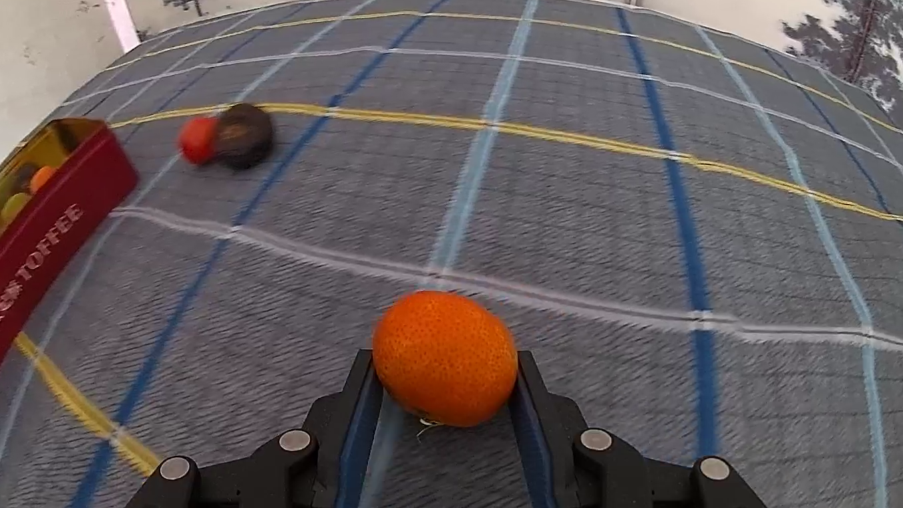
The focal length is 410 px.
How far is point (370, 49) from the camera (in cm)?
32.0
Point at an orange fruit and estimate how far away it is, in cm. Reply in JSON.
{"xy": [444, 356], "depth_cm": 9.5}
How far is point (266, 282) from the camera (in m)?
0.160
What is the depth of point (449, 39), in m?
0.323
